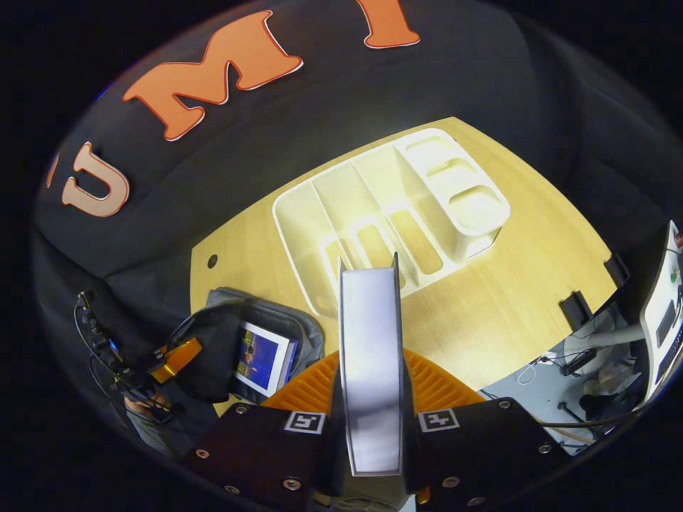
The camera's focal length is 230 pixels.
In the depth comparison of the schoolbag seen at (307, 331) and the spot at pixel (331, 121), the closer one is the schoolbag seen at (307, 331).
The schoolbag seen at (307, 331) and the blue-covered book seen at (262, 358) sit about 5.0 in from each other.
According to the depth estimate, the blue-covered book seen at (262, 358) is 16.6 in from the camera.
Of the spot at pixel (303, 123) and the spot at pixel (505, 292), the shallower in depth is the spot at pixel (505, 292).
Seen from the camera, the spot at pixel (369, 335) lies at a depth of 4.4 in.
